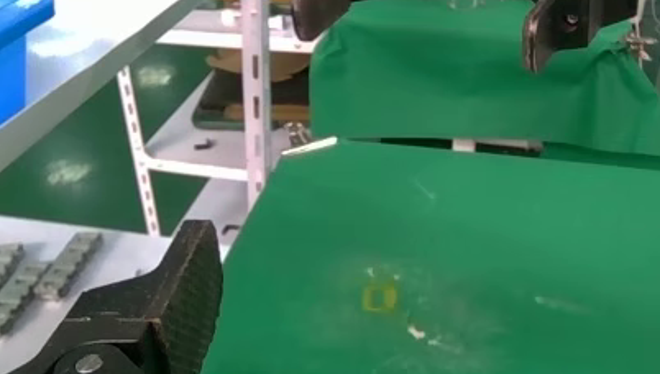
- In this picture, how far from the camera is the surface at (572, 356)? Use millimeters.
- The camera is 615 millimeters from the surface at (572, 356).
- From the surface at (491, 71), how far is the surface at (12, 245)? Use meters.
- That's roughly 0.895 meters.
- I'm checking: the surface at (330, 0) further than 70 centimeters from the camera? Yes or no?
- no
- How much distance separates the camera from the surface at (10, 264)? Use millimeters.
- The depth is 884 millimeters.
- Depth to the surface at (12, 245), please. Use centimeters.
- Around 91.3 centimeters.
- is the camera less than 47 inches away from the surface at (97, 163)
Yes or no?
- no
